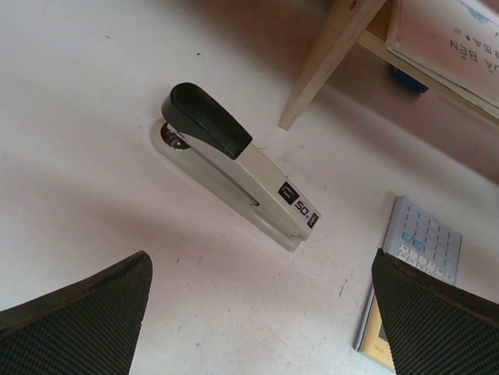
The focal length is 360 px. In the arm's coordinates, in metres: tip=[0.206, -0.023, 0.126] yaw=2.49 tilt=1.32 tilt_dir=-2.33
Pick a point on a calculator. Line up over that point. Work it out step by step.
Calculator: pixel (419, 239)
Where the gripper would land: (198, 306)
Error right in the picture ~ 0.202 m
Error up in the picture ~ 0.072 m
Picture right, in the arm's axes = (cos(yaw), sin(yaw)) = (cos(2.49), sin(2.49)) = (-0.795, 0.606)
Picture up, in the arm's axes = (-sin(yaw), cos(yaw)) = (-0.606, -0.795)
Move = error right * picture right + error up * picture up = 0.202 * (-0.795, 0.606) + 0.072 * (-0.606, -0.795) = (-0.204, 0.065) m
Goal = tip + move = (0.206, -0.023) + (-0.204, 0.065) = (0.002, 0.042) m
Distance to move = sqrt((-0.204)**2 + 0.065**2) = 0.214 m
Lined up already (within 0.02 m)? 0.214 >= 0.02, so no
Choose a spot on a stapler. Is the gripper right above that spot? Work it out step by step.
Stapler: pixel (202, 139)
Where the gripper would land: (198, 306)
Error right in the picture ~ -0.015 m
Error up in the picture ~ 0.107 m
Picture right, in the arm's axes = (cos(yaw), sin(yaw)) = (cos(2.49), sin(2.49)) = (-0.795, 0.606)
Picture up, in the arm's axes = (-sin(yaw), cos(yaw)) = (-0.606, -0.795)
Move = error right * picture right + error up * picture up = -0.015 * (-0.795, 0.606) + 0.107 * (-0.606, -0.795) = (-0.053, -0.094) m
Goal = tip + move = (0.206, -0.023) + (-0.053, -0.094) = (0.153, -0.117) m
Distance to move = sqrt((-0.053)**2 + (-0.094)**2) = 0.108 m
Lined up (within 0.02 m)? 0.108 >= 0.02, so no
